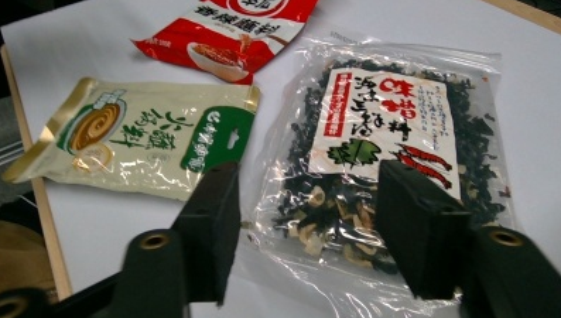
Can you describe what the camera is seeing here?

Several packaged food items lie on a white surface, including a red packet, a pale green and cream pouch, and a clear bag of dark dried pieces. Black gripper fingers reach in from the bottom of the view.

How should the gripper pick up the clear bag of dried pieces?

Grip it gently across the filled part so the thin plastic doesn't tear and the dried pieces aren't crushed.

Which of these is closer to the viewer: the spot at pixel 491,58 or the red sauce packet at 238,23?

The spot at pixel 491,58.

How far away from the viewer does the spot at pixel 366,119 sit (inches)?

Approx. 9.2 in.

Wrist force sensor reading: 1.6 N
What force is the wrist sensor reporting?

1.6 N

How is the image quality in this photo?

The picture is a little soft and grainy, but the main items are still easy to make out.

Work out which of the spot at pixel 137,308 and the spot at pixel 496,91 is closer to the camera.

The spot at pixel 137,308.

